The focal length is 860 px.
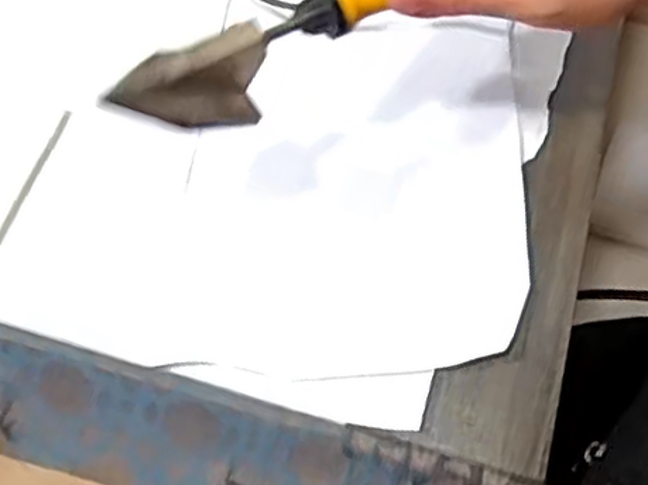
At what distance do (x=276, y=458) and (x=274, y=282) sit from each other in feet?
0.277

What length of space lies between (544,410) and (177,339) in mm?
170

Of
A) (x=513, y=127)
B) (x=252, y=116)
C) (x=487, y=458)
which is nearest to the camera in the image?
(x=252, y=116)

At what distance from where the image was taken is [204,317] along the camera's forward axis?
1.336 ft

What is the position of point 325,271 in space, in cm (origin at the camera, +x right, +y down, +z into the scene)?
(0.1, 1.3, 41.2)

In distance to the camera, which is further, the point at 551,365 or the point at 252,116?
the point at 551,365

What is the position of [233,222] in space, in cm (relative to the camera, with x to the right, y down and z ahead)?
(-4.2, -1.0, 41.9)

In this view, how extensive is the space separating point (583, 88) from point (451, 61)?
0.233ft

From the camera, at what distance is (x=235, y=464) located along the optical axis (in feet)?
1.207

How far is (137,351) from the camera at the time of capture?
40.8 cm

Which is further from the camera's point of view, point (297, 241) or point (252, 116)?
point (297, 241)

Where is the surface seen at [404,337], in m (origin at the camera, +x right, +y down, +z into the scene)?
(0.037, 0.043, 0.396)

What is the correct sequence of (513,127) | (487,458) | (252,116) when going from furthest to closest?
(513,127), (487,458), (252,116)

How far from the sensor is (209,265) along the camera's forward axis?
1.363 ft

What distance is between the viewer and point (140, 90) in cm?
29.3

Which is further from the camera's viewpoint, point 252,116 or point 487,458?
point 487,458

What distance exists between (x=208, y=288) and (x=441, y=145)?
0.132 meters

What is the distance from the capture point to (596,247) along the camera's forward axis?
113.0 cm

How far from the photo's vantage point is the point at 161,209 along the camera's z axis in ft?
1.399

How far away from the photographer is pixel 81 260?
1.404 ft

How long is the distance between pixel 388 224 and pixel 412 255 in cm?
1.9

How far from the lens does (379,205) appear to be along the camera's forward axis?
42.1 cm

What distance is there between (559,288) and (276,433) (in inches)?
5.84
